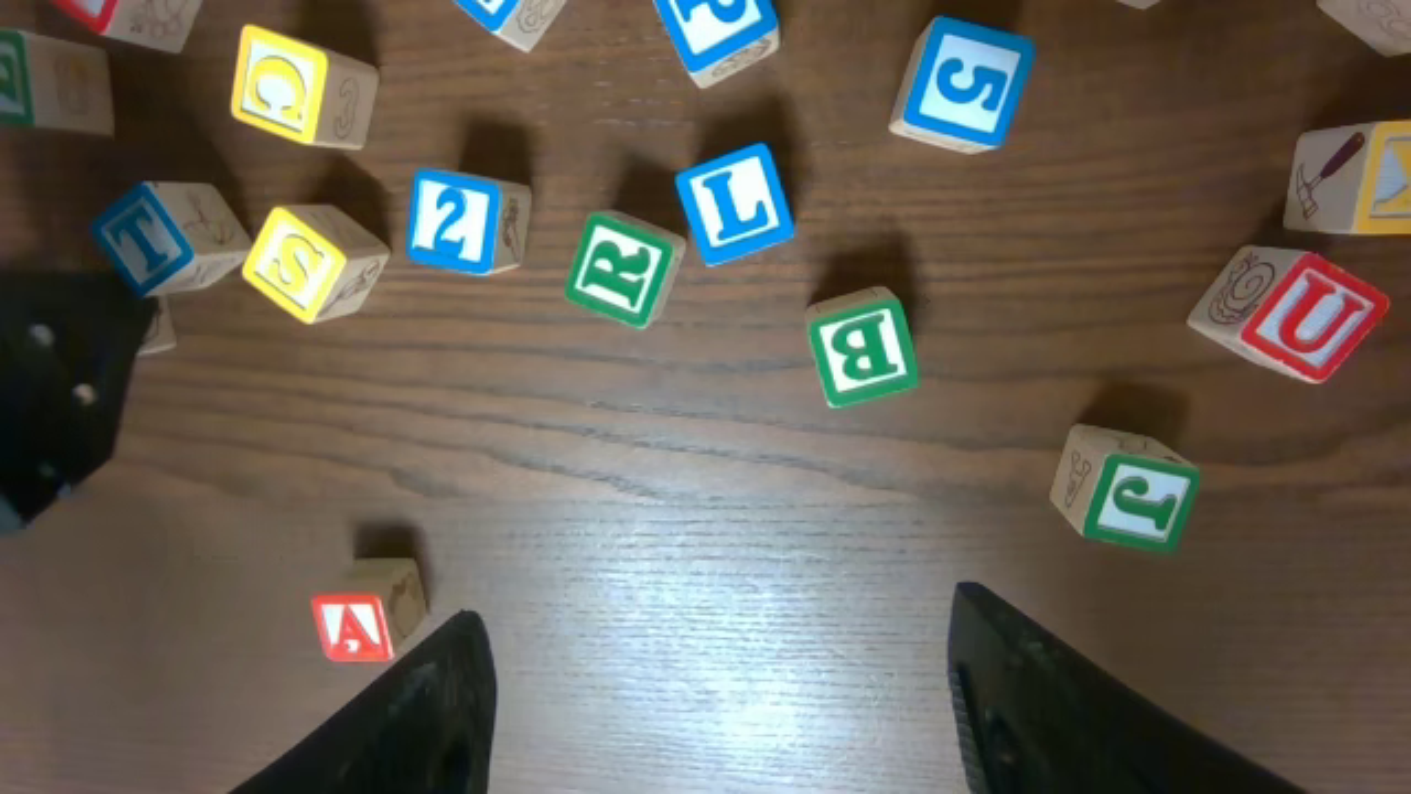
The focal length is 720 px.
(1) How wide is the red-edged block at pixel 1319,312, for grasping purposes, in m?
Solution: 0.029 m.
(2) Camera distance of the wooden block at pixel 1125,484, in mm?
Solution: 228 mm.
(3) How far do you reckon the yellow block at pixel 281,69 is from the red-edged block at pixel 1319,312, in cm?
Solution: 32.6 cm.
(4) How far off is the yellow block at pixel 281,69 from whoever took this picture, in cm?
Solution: 22.6 cm.
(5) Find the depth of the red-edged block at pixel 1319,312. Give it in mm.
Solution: 208 mm.
